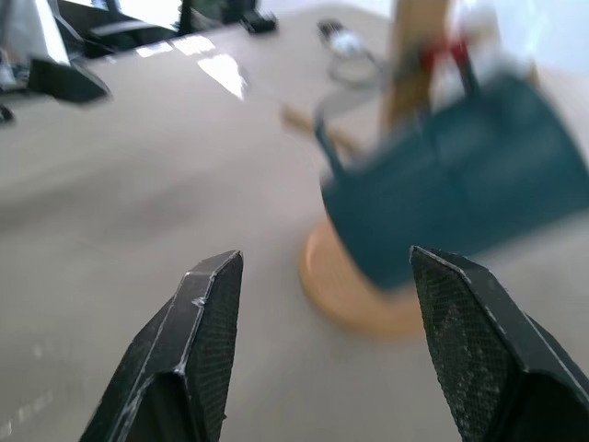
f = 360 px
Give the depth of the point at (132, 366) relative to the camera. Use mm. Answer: 61
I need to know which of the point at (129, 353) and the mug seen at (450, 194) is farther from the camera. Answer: mug seen at (450, 194)
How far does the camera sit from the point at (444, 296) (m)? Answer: 0.082
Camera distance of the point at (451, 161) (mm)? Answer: 161
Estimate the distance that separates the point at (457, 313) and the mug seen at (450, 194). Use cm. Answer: 10.1
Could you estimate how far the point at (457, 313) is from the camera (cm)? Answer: 7.5
